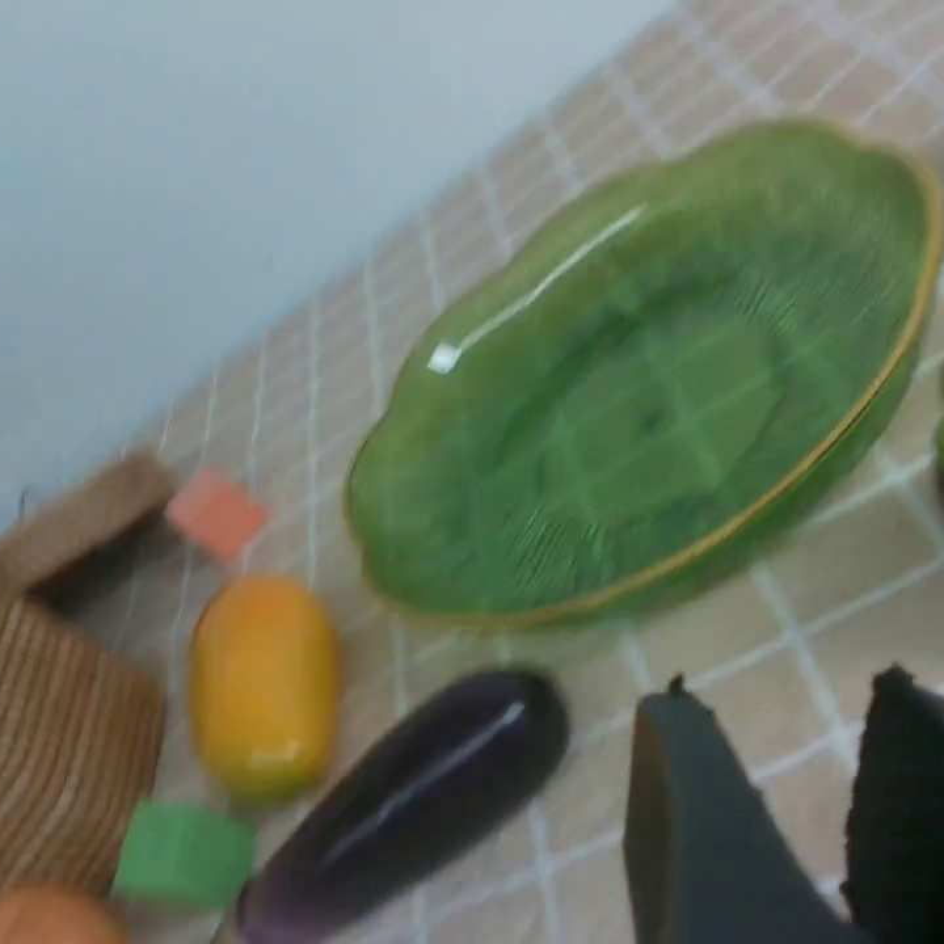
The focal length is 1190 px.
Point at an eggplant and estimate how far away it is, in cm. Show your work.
Location: (412, 788)
Edges: (355, 763), (443, 867)
Span in pixels = sqrt((443 - 355)^2 + (867 - 763)^2) = 136 px
Real span ≈ 4.2 cm
Distance from the camera = focal length * real span / span in pixels = 1190 * 4.2 / 136 = 36.8 cm
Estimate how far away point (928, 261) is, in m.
0.347
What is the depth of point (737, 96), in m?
0.557
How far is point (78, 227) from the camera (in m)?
0.786
